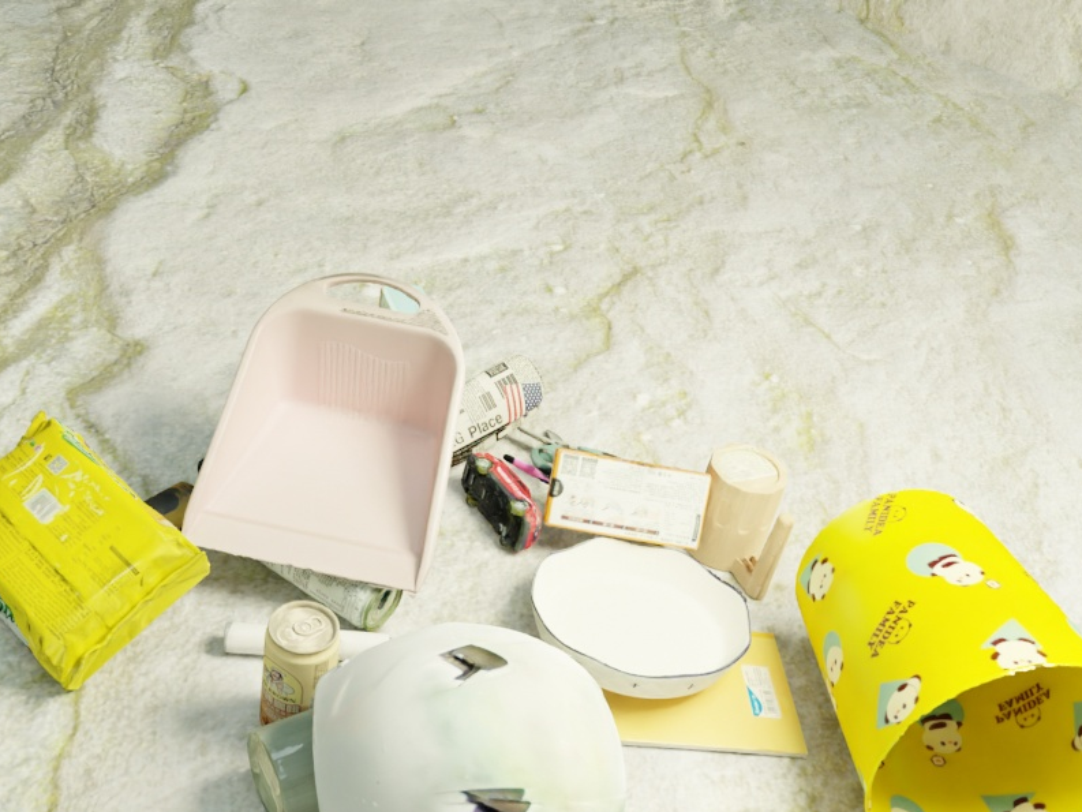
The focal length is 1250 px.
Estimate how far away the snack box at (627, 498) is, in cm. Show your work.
Edge pixels: (550, 485), (705, 513)
Real span ≈ 15.2 cm
Span in the image = √((705 - 550)² + (513 - 485)²) = 158 px
Depth = focal length × real span / span in the image = 1250 × 15.2 / 158 = 120.3 cm
